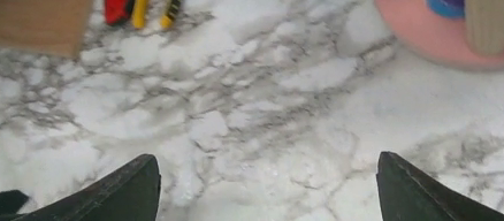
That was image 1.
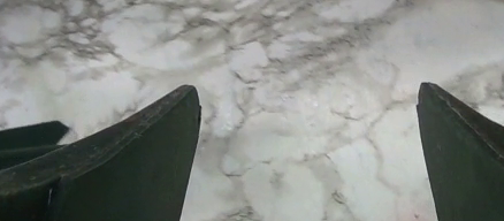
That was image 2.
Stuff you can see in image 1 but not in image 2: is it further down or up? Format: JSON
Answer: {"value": "up"}
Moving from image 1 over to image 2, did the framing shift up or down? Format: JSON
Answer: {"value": "down"}
